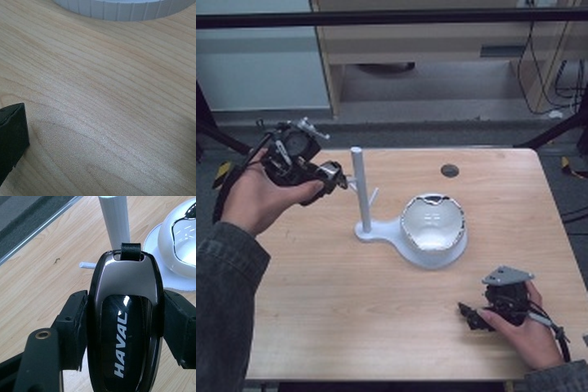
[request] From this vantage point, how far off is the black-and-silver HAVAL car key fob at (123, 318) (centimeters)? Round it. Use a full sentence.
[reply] From where the picture was taken, the black-and-silver HAVAL car key fob at (123, 318) is about 9 centimeters away.
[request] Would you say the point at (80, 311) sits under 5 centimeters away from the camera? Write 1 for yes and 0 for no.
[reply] 0
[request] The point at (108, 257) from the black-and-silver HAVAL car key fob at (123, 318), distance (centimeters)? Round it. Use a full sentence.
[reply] As the crow flies, the point at (108, 257) to the black-and-silver HAVAL car key fob at (123, 318) is 3 centimeters.
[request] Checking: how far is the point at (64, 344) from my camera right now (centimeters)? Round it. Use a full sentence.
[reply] The camera sees the point at (64, 344) at a depth of 8 centimeters.
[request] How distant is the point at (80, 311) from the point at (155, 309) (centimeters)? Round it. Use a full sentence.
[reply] The point at (80, 311) lies at a distance from the point at (155, 309) of about 4 centimeters.
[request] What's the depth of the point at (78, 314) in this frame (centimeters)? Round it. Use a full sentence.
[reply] Relative to the camera, the point at (78, 314) sits at a depth of 8 centimeters.
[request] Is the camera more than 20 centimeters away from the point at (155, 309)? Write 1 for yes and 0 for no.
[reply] 0
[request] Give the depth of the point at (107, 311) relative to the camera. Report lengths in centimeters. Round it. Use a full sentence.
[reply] From where the picture was taken, the point at (107, 311) is about 9 centimeters away.
